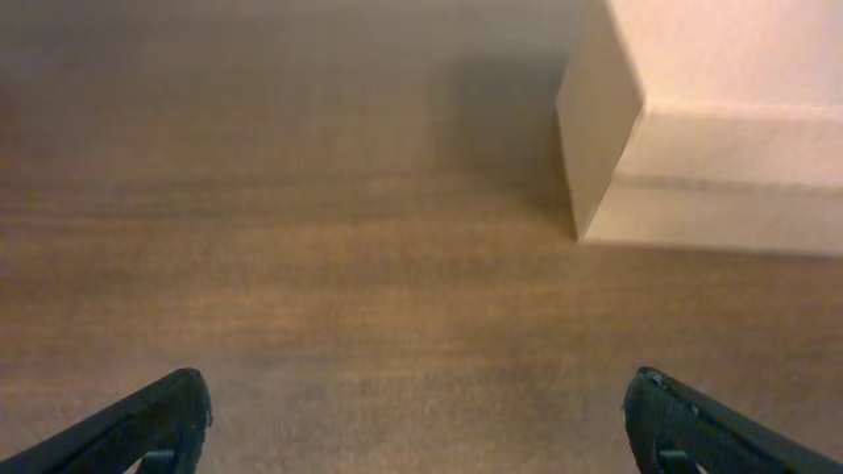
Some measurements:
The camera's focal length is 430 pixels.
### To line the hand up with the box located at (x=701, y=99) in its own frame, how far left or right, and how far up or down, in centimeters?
Move 11.6 centimeters to the right and 4.7 centimeters up.

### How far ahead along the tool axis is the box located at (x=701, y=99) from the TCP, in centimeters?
About 11.2 centimeters, forward only.

